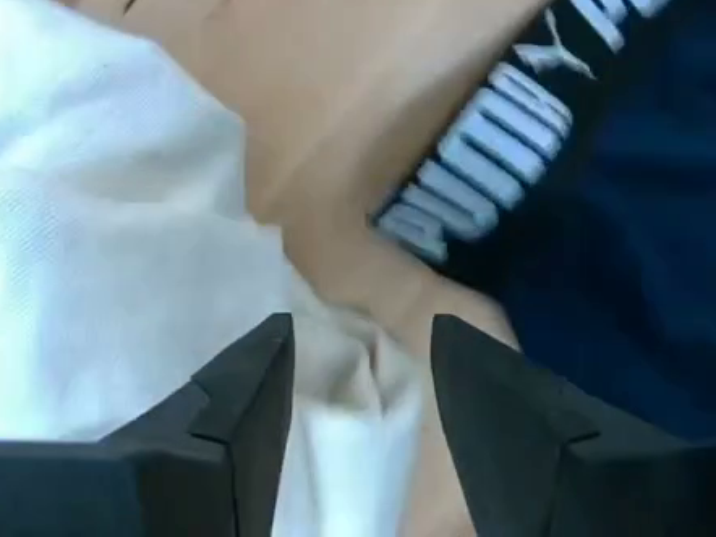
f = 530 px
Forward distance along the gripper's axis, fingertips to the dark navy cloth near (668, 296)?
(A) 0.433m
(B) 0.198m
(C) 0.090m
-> C
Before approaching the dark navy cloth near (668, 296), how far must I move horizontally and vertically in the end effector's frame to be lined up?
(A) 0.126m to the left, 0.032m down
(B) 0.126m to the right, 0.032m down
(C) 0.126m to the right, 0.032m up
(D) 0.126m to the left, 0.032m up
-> B
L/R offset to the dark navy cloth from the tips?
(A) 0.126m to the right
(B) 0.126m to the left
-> A
